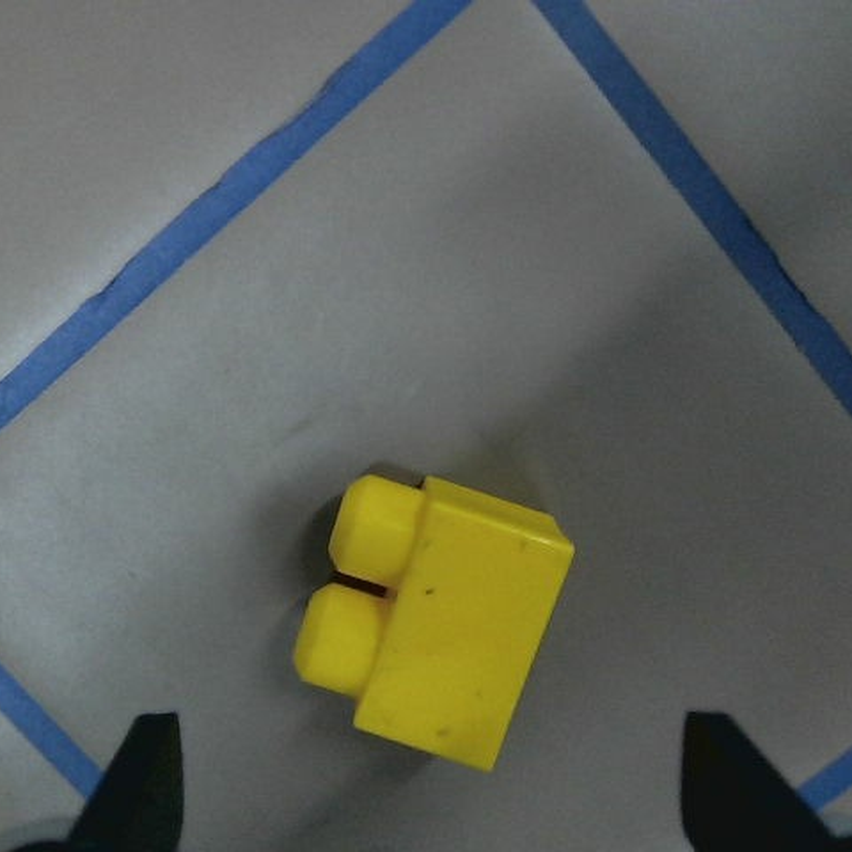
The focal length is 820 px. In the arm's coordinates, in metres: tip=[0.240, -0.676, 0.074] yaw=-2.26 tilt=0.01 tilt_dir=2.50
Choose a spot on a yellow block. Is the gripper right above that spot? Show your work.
Yellow block: at (433, 655)
Going straight down, the gripper lands at: (425, 642)
Gap right in the picture: about 0.002 m
Gap up in the picture: about -0.004 m
Picture right, in the arm's axes = (cos(yaw), sin(yaw)) = (cos(-2.26), sin(-2.26)) = (-0.636, -0.772)
Picture up, in the arm's axes = (-sin(yaw), cos(yaw)) = (0.772, -0.636)
Move = gap right * picture right + gap up * picture up = 0.002 * (-0.636, -0.772) + (-0.004) * (0.772, -0.636) = (-0.004, 0.001) m
New position = tip + move = (0.240, -0.676) + (-0.004, 0.001) = (0.236, -0.675) m
Length of the move = sqrt((-0.004)^2 + 0.001^2) = 0.004 m
Lined up (within 0.02 m)? 0.004 < 0.02, so yes
